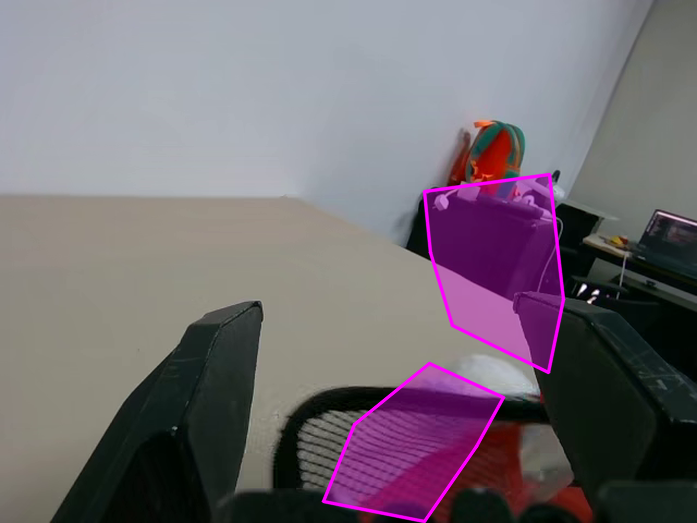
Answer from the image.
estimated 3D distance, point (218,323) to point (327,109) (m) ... 0.83
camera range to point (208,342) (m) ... 0.07
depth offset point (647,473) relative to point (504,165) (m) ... -1.16
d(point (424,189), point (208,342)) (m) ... 1.24
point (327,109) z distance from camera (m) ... 0.85
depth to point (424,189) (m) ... 1.26
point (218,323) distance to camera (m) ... 0.08
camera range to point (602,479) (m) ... 0.07
